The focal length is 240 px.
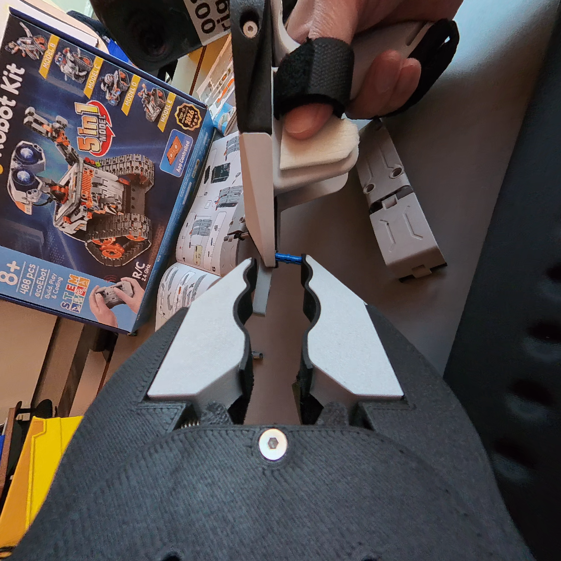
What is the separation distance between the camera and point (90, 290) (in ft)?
1.006

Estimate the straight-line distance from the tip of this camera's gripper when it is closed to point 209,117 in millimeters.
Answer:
278

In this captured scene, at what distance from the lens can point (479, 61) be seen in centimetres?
13.3

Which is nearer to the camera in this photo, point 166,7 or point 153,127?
point 166,7

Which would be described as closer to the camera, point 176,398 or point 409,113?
point 176,398

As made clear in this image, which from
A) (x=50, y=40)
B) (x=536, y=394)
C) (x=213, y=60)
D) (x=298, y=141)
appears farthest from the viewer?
(x=213, y=60)

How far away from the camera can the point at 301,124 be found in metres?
0.108

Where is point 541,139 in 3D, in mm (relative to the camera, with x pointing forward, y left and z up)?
(96, -106, 57)

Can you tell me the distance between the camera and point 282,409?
0.174m

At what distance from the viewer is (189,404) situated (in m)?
0.063

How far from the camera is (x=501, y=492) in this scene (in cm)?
8.3

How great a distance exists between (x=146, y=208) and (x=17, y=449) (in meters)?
2.326

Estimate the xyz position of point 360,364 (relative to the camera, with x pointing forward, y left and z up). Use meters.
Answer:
(0.071, -0.024, -0.025)

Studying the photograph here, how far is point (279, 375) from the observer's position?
183 mm

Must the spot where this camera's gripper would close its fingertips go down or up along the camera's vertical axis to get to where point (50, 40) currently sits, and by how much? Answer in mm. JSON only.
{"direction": "up", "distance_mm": 256}

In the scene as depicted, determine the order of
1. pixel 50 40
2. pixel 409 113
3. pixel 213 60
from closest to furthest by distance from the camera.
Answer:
pixel 409 113 < pixel 50 40 < pixel 213 60

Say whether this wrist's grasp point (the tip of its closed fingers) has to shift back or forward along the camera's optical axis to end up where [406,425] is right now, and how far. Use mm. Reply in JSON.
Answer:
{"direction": "back", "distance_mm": 96}

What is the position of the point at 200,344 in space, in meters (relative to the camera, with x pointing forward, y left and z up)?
(0.078, 0.027, -0.021)

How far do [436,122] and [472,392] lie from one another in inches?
5.88

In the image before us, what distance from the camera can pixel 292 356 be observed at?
0.584 feet

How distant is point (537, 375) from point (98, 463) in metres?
0.134

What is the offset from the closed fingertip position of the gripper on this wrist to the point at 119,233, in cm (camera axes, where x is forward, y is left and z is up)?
(14.9, 20.7, 4.7)

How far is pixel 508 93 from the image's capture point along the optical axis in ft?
0.399

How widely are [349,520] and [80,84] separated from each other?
43.3 cm

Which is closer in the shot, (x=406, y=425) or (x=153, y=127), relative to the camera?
(x=406, y=425)

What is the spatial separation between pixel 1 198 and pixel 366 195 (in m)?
0.408

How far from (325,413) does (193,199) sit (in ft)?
1.201
